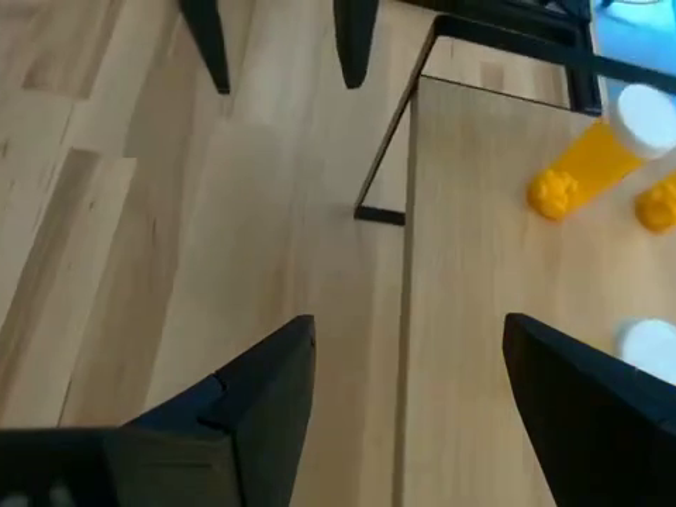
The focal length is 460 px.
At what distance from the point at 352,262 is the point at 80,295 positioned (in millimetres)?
176

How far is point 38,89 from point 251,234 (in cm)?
18.4

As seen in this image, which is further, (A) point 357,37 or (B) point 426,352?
(B) point 426,352

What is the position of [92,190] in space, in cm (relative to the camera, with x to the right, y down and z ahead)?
(-16.5, -4.2, 32.1)

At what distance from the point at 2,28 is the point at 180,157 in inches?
6.37

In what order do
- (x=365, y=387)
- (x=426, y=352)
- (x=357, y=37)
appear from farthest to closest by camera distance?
(x=365, y=387)
(x=426, y=352)
(x=357, y=37)

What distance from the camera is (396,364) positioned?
31.5 centimetres

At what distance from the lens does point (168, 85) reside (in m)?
0.359

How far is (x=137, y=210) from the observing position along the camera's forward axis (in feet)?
1.055

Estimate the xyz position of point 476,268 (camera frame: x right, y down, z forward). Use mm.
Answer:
(58, 6, 185)

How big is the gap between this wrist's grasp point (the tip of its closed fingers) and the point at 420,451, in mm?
70

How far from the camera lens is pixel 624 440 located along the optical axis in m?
0.061

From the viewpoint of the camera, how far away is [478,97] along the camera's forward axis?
0.216 meters

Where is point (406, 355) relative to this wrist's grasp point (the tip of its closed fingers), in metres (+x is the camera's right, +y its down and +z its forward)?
(0.006, 0.019, 0.061)

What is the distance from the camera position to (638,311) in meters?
0.192

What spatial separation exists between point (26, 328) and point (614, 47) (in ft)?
7.176

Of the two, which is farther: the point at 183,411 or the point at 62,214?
the point at 62,214

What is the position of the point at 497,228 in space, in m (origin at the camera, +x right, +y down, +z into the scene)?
(0.069, -0.011, 0.193)

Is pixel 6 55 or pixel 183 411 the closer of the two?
pixel 183 411

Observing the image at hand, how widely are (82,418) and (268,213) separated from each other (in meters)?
0.170

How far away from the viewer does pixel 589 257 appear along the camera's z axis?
0.649 ft

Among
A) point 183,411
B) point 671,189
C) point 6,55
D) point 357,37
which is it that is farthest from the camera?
point 6,55

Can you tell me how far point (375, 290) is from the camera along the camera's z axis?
13.01 inches

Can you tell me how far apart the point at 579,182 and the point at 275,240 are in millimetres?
209

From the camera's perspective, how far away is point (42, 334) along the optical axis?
0.286 m

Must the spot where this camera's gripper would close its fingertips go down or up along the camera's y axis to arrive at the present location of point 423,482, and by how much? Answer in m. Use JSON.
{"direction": "down", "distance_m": 0.059}

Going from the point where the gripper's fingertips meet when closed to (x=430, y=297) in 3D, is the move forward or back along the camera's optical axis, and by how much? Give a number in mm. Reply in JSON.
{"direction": "forward", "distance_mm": 69}
